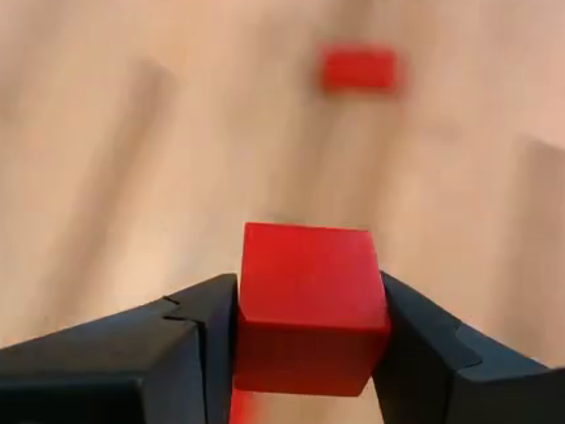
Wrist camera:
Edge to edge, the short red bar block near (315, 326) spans 3.0 cm.
